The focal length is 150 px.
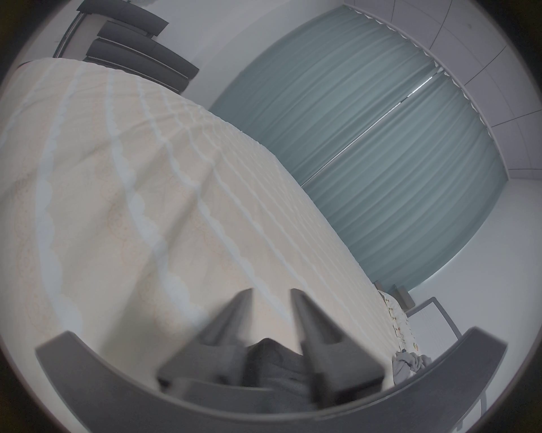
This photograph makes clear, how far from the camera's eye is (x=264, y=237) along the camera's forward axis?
0.732 feet

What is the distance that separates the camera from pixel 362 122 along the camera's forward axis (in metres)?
1.100

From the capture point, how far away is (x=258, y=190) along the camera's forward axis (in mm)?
336

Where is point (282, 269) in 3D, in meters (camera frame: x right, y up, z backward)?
(0.018, -0.077, -0.207)

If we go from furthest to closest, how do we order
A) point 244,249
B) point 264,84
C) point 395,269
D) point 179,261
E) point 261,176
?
point 264,84
point 395,269
point 261,176
point 244,249
point 179,261

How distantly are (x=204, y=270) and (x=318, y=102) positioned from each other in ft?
5.629

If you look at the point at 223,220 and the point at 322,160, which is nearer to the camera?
the point at 223,220

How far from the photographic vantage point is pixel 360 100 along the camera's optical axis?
1.057 meters

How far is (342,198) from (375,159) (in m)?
0.491

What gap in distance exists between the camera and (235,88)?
58.14 inches

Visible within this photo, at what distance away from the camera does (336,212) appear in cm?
134.0

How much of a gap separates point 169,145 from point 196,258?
0.169 m

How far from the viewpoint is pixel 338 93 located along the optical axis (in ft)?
3.668

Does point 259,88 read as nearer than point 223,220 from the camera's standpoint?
No

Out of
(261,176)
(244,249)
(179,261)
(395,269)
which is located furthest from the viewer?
(395,269)

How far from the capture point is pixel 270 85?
4.365 feet

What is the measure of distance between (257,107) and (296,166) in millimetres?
858

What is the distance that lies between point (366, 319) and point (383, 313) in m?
0.510

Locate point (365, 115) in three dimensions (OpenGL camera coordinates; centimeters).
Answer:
(91.2, 97.3, -107.3)

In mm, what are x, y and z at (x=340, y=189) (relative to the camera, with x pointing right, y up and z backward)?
(661, 259, -1291)

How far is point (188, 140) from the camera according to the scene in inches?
8.70

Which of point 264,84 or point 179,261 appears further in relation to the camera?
point 264,84

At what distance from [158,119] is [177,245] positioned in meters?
0.235
